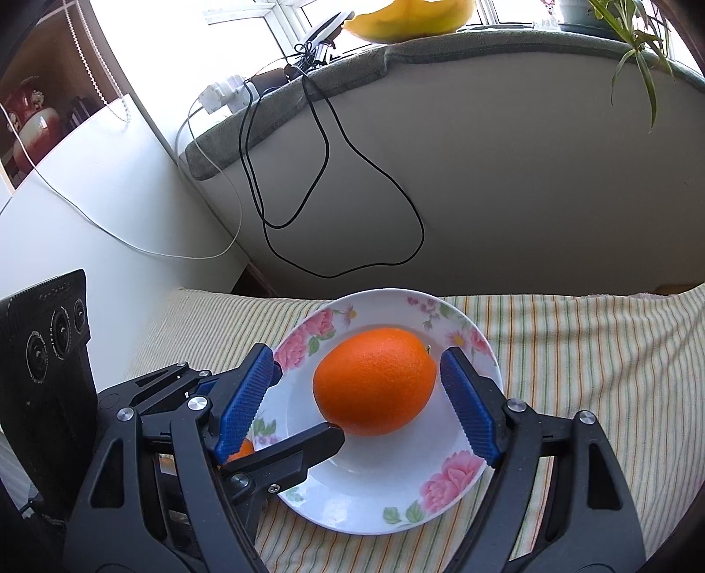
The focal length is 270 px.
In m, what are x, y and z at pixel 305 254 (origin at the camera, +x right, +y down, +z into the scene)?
(-0.099, -0.050, 0.546)

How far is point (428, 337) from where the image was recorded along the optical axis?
18.8 centimetres

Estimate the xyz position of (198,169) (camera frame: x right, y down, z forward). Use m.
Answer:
(-0.297, -0.208, 0.426)

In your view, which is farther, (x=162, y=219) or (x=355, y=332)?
(x=162, y=219)

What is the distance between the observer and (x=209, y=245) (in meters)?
0.54

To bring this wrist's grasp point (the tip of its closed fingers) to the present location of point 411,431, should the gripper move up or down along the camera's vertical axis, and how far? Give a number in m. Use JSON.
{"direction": "down", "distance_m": 0.068}

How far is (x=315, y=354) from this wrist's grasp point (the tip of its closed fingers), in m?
0.10

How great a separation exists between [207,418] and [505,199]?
391 mm

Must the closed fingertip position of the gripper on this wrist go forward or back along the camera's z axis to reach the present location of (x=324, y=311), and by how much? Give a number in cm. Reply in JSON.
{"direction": "forward", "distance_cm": 9.5}

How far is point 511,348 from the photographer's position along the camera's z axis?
172mm

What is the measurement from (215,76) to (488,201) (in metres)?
0.68

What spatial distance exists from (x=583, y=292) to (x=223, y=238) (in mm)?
774

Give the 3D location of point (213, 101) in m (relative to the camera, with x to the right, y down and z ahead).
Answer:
(-0.244, -0.308, 0.351)

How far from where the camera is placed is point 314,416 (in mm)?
191

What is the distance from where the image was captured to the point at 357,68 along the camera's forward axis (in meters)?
0.24

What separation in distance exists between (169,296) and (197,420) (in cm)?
48.1

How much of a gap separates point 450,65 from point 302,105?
18.7 centimetres

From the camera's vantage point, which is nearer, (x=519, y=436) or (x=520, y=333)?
(x=519, y=436)

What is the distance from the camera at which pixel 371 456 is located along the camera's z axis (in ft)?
0.52

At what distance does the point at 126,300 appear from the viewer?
14.38 inches

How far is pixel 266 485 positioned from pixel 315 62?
0.52m

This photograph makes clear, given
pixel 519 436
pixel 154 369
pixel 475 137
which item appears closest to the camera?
pixel 519 436

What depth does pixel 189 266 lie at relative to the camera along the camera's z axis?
49.3cm

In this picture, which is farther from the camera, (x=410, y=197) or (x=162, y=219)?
(x=162, y=219)

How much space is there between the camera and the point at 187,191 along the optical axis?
0.48m

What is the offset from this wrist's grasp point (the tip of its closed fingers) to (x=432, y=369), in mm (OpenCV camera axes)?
(45, 16, 18)

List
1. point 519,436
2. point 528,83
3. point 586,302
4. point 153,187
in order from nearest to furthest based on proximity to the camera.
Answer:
1. point 519,436
2. point 586,302
3. point 528,83
4. point 153,187
